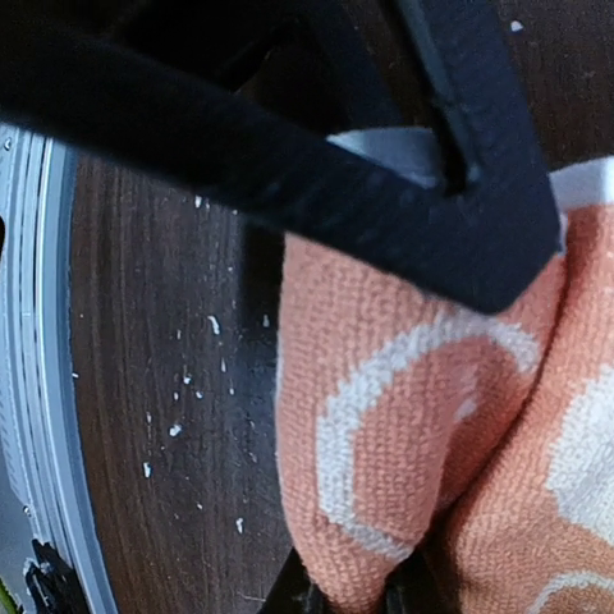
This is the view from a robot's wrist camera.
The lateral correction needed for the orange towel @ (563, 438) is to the right.
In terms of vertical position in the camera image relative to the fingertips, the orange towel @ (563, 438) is further up.
